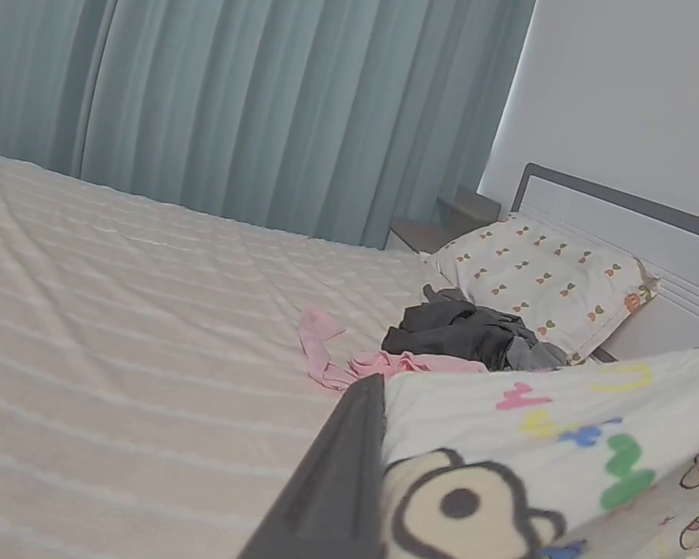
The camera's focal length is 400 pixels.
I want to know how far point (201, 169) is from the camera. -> 1437 millimeters
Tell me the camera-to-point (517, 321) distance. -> 900 millimeters
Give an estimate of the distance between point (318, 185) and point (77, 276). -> 1002 millimeters
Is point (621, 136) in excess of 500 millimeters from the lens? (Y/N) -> Y
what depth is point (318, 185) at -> 1562 millimeters
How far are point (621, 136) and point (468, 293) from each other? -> 680 millimeters
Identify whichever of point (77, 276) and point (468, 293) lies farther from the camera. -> point (468, 293)
